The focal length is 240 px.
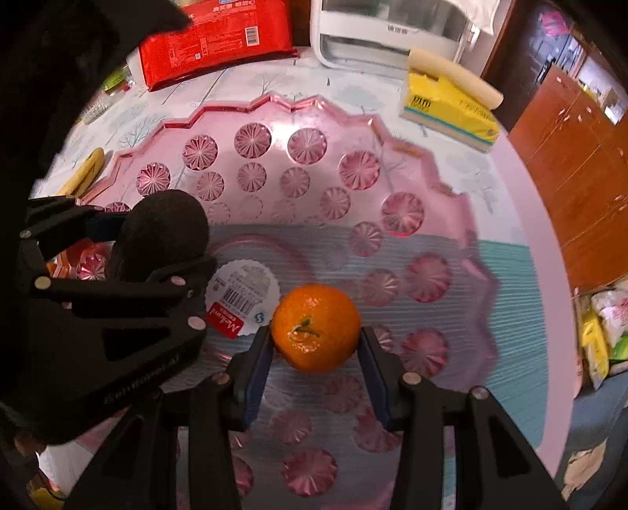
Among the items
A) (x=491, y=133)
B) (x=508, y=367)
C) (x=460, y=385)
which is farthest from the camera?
(x=491, y=133)

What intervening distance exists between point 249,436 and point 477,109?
1.320 feet

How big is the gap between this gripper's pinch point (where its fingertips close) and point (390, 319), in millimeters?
43

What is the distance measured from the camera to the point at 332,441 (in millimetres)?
99

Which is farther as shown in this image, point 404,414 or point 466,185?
point 466,185

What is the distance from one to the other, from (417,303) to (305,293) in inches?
2.48

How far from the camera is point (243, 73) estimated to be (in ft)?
0.958

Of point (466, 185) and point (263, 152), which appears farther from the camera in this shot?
point (466, 185)

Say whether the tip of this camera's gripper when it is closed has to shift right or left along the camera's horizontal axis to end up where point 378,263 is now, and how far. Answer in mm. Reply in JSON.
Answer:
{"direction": "right", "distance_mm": 39}

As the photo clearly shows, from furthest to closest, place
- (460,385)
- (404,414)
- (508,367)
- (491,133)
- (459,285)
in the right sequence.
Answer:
(491,133)
(508,367)
(459,285)
(460,385)
(404,414)

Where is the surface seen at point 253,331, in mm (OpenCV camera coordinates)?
(-40, 40, 149)

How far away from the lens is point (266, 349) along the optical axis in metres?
0.102

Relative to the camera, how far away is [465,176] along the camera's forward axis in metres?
0.222

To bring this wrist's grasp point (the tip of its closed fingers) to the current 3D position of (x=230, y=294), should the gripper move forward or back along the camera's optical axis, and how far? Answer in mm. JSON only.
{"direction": "forward", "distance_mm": 28}

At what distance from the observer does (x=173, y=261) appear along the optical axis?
0.108m

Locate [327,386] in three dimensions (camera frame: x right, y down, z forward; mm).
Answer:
(7, 67, 126)

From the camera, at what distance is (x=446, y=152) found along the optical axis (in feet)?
0.770

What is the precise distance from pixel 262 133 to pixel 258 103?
0.087 ft

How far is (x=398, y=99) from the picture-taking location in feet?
0.898

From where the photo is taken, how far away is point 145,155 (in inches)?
5.31

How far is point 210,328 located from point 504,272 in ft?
0.857

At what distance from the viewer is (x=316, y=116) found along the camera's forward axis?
15.0cm

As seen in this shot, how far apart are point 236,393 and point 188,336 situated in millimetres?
26

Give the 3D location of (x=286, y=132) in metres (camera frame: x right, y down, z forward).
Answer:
(-0.021, -0.104, 0.158)

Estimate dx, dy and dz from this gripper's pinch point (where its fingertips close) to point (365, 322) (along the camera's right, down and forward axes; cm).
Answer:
(2.9, -0.5, 1.1)
